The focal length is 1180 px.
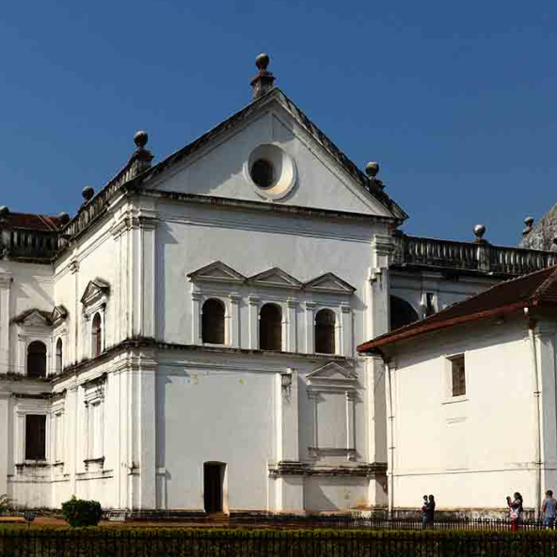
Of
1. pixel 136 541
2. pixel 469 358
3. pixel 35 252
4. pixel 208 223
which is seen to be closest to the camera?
pixel 136 541

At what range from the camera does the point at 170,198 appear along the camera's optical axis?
3942 cm

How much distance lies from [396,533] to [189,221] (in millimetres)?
20892

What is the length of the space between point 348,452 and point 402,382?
413 centimetres

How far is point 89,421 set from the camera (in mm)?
41648

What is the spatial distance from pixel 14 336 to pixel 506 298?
21.0 m

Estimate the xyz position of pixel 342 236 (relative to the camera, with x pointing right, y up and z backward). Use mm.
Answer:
(2257, 1487, -42226)

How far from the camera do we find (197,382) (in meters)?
38.7

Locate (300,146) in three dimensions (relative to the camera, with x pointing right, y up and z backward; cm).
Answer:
(78, 466, -4195)

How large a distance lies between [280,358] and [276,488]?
4.36 m

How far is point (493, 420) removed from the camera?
32493 mm

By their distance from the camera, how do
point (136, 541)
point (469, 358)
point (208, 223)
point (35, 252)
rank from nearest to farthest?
point (136, 541) → point (469, 358) → point (208, 223) → point (35, 252)

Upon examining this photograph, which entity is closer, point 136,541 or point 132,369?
point 136,541

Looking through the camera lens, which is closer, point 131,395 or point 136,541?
point 136,541

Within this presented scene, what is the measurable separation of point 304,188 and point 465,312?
9.34 metres

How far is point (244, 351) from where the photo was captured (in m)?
39.5

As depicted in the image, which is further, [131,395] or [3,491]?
[3,491]

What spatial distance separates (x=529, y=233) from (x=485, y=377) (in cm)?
4235

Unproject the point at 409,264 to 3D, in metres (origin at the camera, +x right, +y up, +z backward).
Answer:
(5.10, 0.53, -46.18)

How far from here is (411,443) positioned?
120ft

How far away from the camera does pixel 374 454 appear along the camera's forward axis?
133ft

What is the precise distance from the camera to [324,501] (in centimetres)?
3945

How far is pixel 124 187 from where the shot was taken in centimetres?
3875
